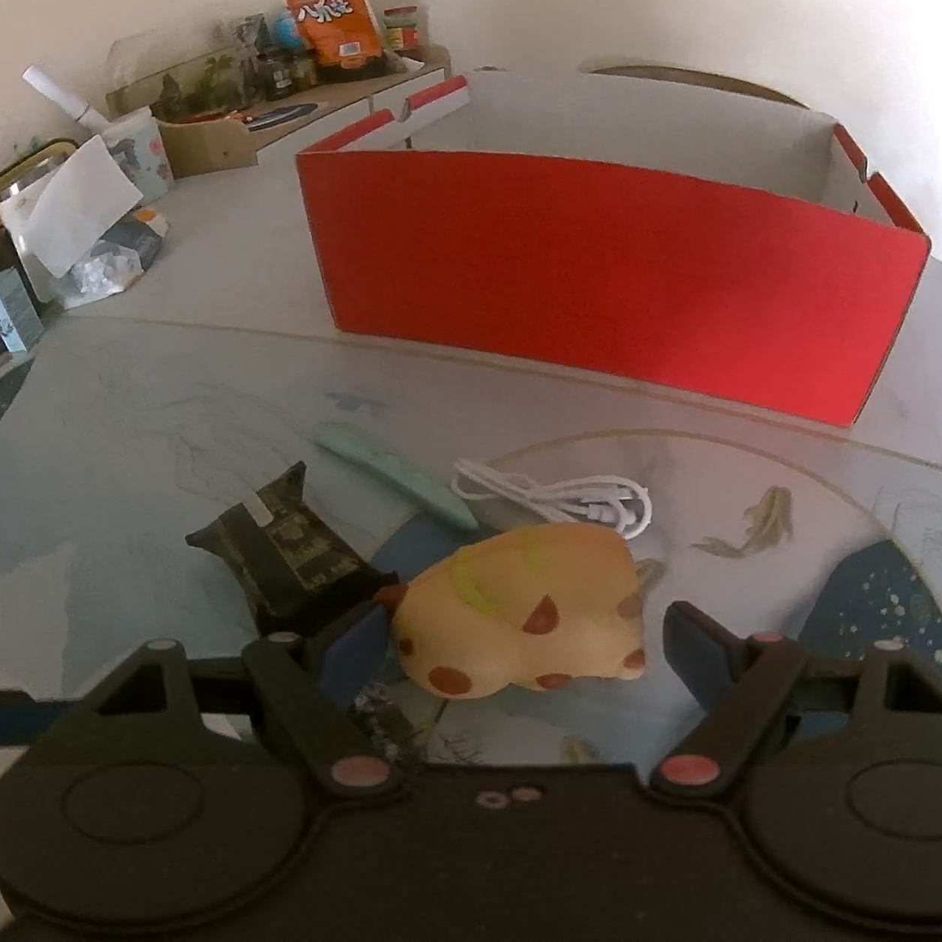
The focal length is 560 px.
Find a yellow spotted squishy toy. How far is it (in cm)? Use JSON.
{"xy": [526, 612], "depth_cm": 13.9}
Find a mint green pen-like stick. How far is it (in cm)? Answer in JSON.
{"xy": [397, 478], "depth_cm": 21.2}
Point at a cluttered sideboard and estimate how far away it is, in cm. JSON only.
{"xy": [165, 141], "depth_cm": 51.8}
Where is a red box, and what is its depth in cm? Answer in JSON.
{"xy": [606, 284], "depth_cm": 21.9}
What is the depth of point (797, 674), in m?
0.077
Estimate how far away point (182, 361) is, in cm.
28.4
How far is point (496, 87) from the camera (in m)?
0.329
